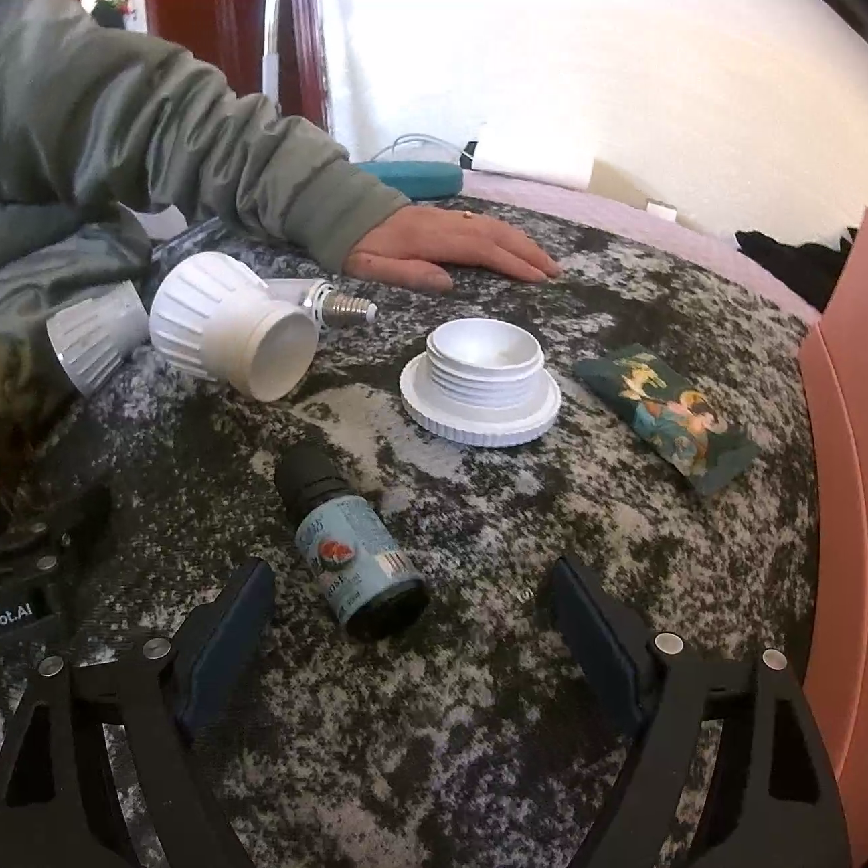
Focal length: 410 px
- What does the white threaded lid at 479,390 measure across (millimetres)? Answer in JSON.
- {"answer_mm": 62}
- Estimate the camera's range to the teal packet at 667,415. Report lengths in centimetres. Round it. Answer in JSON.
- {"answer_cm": 15}
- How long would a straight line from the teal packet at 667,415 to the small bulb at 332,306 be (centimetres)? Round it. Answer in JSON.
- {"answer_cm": 16}
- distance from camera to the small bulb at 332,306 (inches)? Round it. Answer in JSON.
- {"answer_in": 7}
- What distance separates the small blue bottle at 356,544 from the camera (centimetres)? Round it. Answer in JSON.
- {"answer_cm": 11}
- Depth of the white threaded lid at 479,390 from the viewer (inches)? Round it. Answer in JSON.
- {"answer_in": 6}
